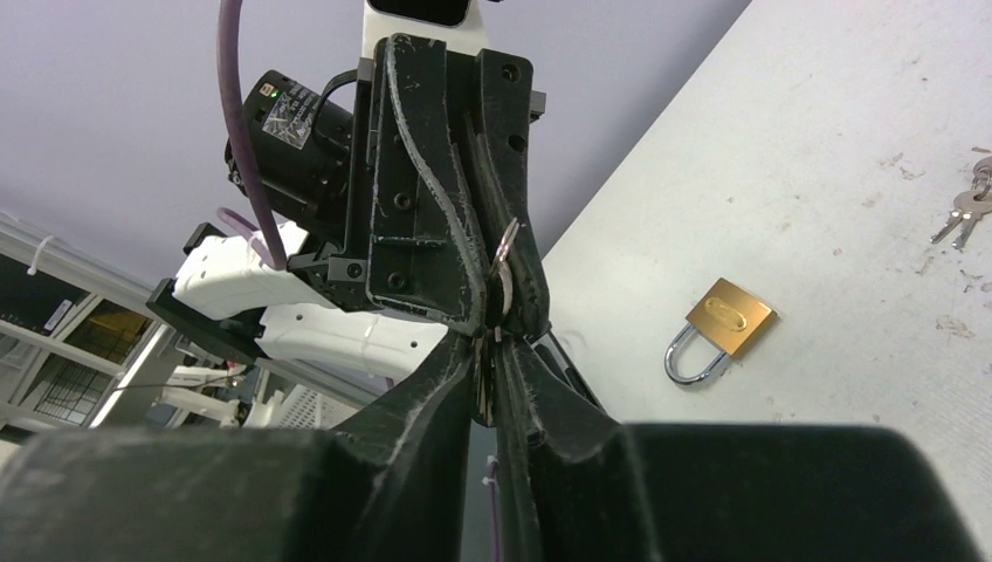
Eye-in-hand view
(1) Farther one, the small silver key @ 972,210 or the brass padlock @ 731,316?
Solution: the brass padlock
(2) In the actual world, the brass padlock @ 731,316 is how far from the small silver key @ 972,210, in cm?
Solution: 17.1 cm
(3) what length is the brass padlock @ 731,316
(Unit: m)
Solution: 0.099 m
